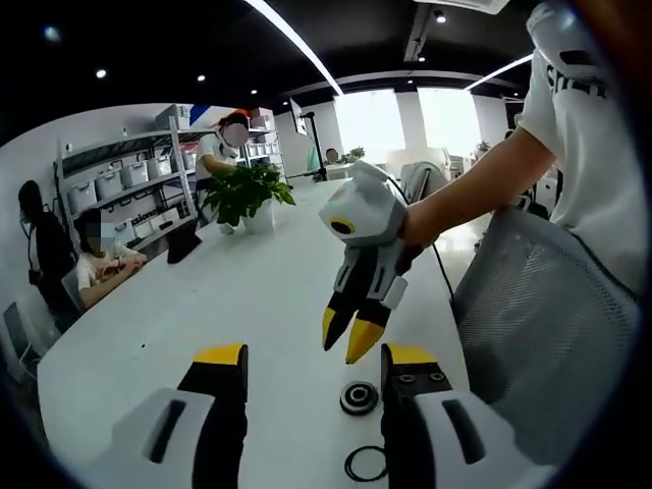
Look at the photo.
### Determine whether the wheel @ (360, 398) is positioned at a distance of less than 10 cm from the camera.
No.

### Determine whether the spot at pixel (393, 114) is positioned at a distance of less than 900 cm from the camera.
Yes.

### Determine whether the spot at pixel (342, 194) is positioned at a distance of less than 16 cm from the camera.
No.

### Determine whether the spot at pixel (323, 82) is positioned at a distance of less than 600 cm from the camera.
Yes.

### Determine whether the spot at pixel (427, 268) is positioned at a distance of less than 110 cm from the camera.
Yes.

